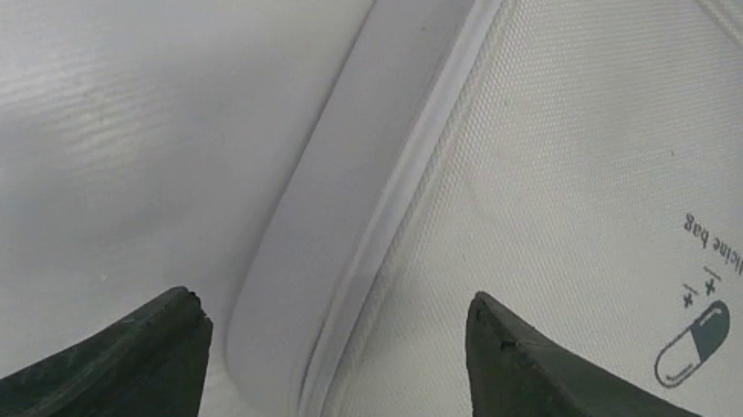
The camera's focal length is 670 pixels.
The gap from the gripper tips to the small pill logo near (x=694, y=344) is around 156 millimetres.
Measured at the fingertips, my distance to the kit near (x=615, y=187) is 115 millimetres.
